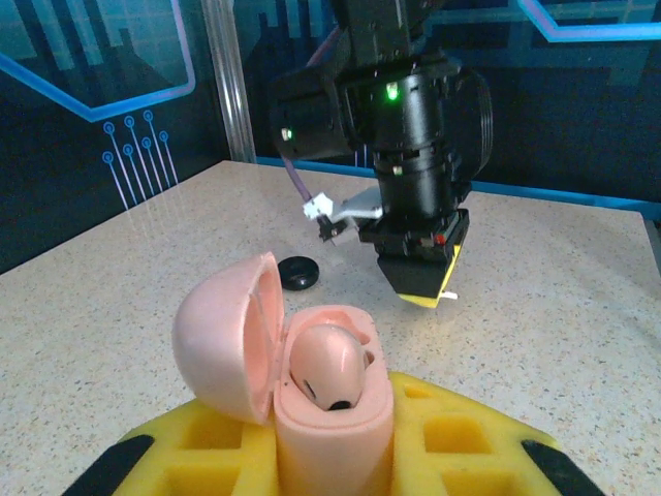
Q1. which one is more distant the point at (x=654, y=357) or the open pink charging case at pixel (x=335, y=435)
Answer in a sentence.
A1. I'd go with the point at (x=654, y=357).

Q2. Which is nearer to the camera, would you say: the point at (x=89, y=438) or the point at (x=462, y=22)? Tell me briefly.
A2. The point at (x=89, y=438), by the look of it.

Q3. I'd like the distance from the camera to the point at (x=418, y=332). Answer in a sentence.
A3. It's 36.3 centimeters away.

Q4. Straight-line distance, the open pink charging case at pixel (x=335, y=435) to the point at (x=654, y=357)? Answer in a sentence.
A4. The distance is about 37.4 centimeters.

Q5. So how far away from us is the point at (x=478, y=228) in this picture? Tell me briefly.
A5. Roughly 51.3 centimeters.

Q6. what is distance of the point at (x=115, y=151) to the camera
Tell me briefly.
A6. Maybe 60.9 centimeters.

